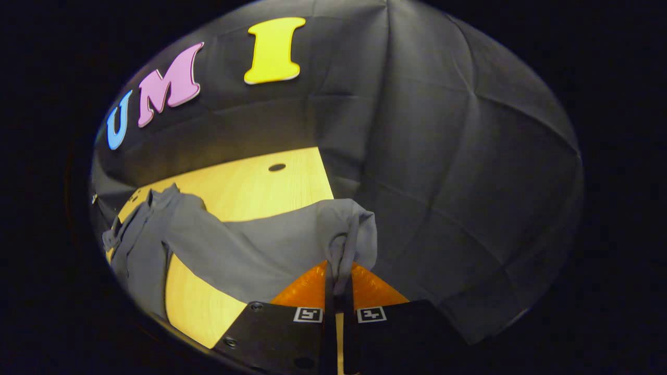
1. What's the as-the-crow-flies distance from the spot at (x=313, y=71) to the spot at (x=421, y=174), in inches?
17.9 in
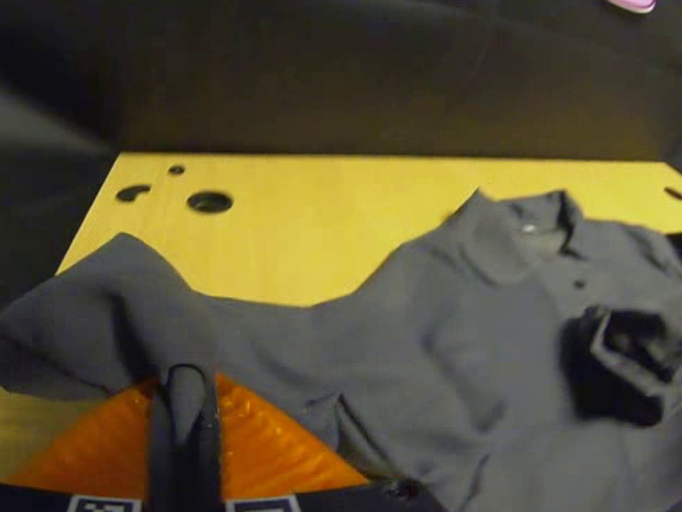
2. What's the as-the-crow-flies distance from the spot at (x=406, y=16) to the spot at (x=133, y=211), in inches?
16.4 in
